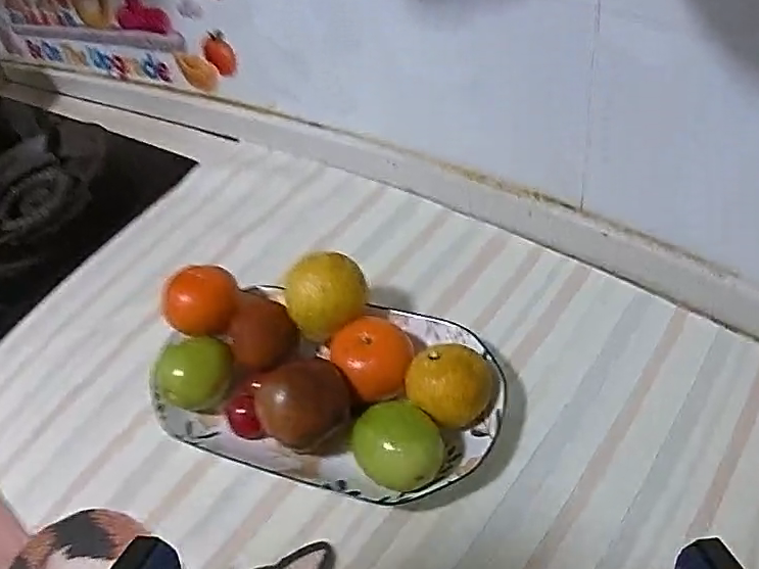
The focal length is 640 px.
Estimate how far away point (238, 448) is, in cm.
43.6
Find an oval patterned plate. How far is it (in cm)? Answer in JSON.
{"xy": [335, 468], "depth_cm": 42.9}
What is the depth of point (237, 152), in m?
0.696
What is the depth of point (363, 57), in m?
0.529
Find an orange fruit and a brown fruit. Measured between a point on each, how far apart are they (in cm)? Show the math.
Orange fruit: pixel (369, 348), depth ≈ 43.6 cm
Brown fruit: pixel (301, 398), depth ≈ 40.4 cm
Difference across the image ≈ 5.3 cm
Depth difference = 43.6 − 40.4 = 3.2 cm
Straight-line distance = √(difference across the image² + depth difference²) = √(5.3² + 3.2²) = 6.2 cm
